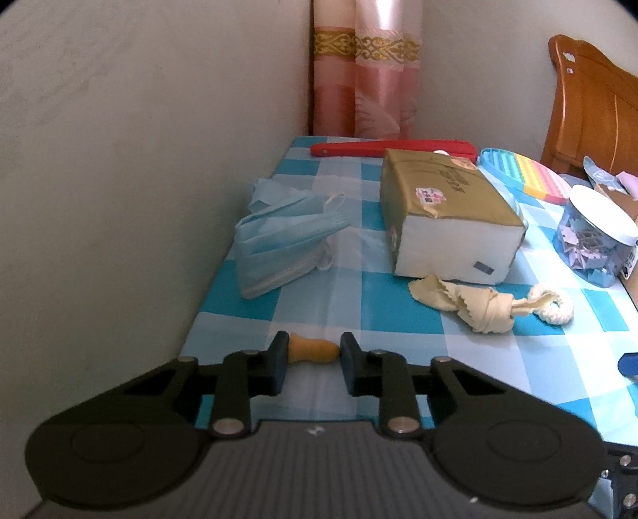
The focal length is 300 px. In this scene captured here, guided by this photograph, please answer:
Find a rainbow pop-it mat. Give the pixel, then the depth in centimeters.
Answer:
[526, 176], 39.8 centimeters

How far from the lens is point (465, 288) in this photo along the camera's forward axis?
175 millimetres

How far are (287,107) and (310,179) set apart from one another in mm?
149

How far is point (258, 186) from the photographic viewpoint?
0.261 meters

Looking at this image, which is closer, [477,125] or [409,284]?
[409,284]

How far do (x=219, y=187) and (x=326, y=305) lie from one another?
0.122 meters

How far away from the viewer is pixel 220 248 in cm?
23.2

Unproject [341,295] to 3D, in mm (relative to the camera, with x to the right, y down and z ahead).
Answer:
(17, 19, 206)

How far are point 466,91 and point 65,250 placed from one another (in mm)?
1278

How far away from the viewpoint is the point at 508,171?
401mm

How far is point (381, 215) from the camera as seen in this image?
0.289 meters

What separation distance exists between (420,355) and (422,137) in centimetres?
113.9

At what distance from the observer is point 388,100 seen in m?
0.495

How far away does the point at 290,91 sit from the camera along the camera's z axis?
409mm

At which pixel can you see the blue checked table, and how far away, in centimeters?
(357,296), 20.5 centimeters

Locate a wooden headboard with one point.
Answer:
(594, 108)

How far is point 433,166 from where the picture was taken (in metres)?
0.235

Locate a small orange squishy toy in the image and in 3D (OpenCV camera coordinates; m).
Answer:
(312, 349), at (-0.002, 0.043, 0.154)

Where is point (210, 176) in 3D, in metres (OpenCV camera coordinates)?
(-0.077, -0.066, 0.199)

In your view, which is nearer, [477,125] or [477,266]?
[477,266]

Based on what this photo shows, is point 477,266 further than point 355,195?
No
